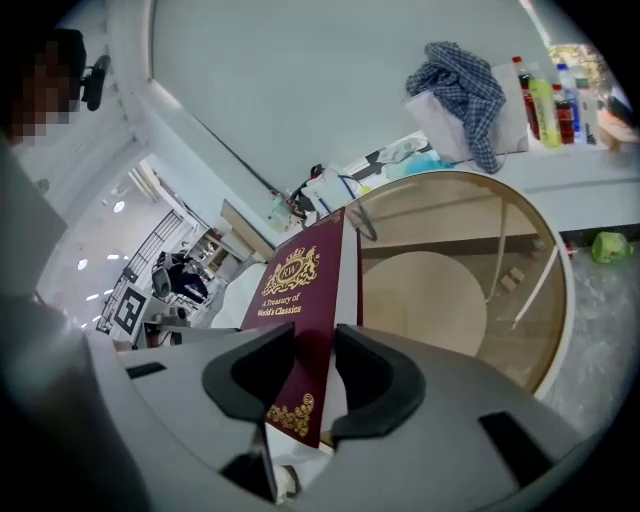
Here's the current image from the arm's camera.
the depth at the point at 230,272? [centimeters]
It's roughly 262 cm from the lens.
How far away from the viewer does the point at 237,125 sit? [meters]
Roughly 0.80 m from the viewpoint.
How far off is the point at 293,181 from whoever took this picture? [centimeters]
It's about 105 cm away.
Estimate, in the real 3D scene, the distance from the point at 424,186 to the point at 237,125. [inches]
Straight line: 47 in.
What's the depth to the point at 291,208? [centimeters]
106 cm or so.
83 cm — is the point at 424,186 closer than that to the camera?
yes
